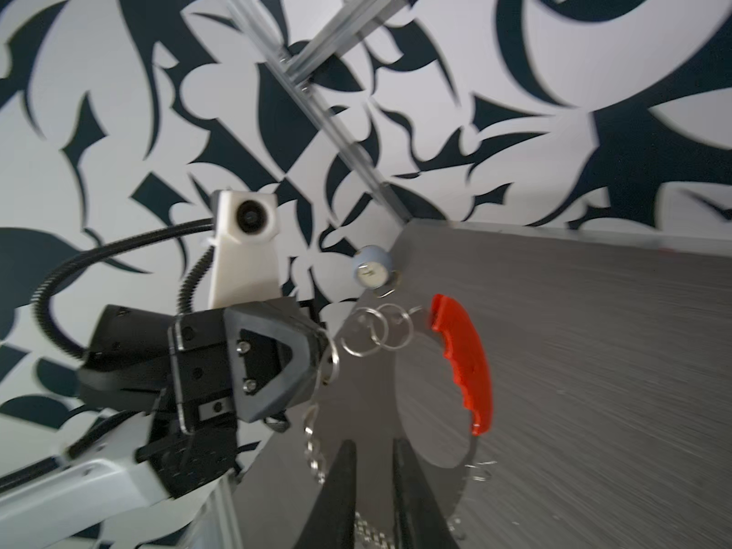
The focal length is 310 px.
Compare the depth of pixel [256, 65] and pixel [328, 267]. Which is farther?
Pixel [328, 267].

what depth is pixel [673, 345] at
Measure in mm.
About 326 millimetres.

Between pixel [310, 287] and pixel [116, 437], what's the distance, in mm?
About 514 millimetres.

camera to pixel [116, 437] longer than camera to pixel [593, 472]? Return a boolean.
False

